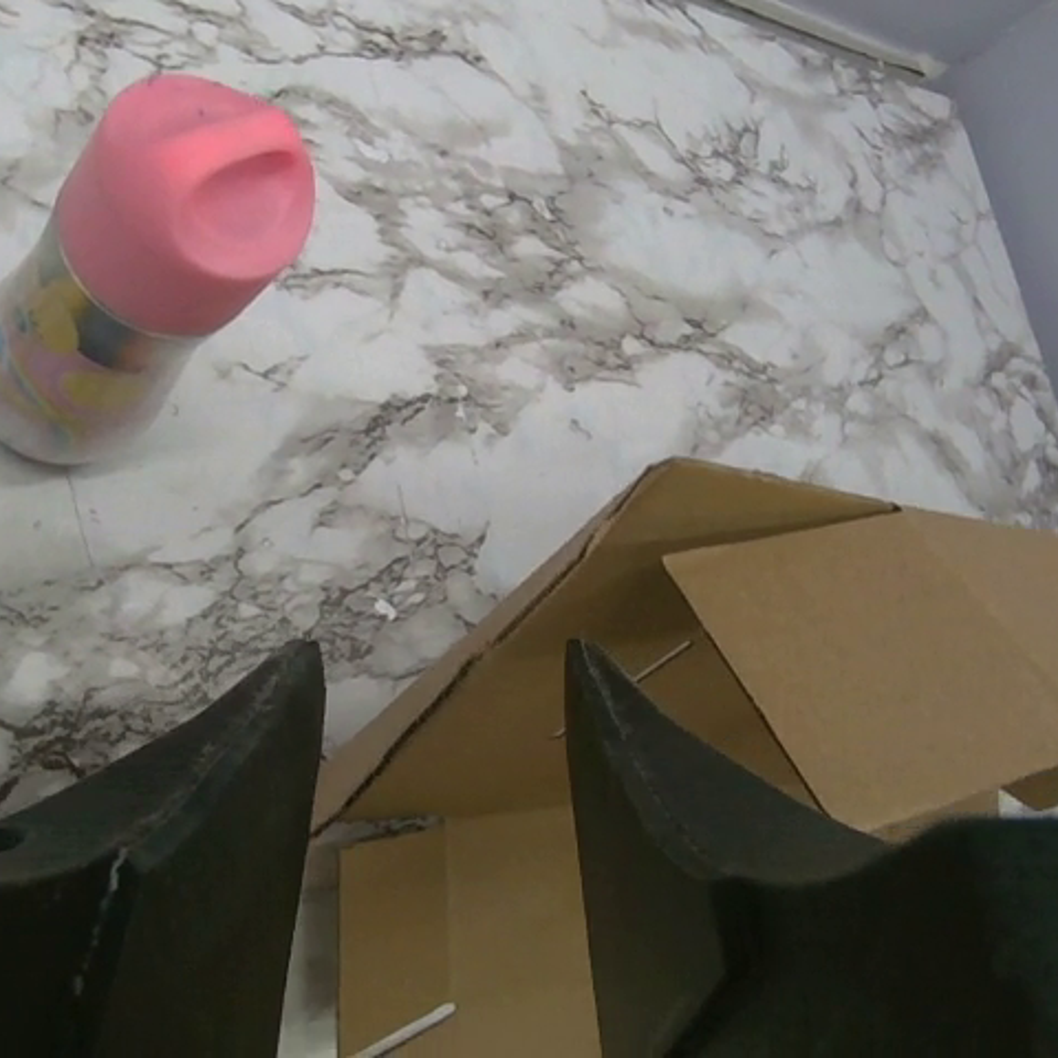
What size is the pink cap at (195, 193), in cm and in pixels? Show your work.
True span ≈ 5.0 cm
Edge pixels: (121, 320), (251, 97)
Span in the image = √((251 − 121)² + (320 − 97)²) = 258 px
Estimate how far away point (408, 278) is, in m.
0.36
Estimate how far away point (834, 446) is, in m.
0.52
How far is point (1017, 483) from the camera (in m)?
0.66
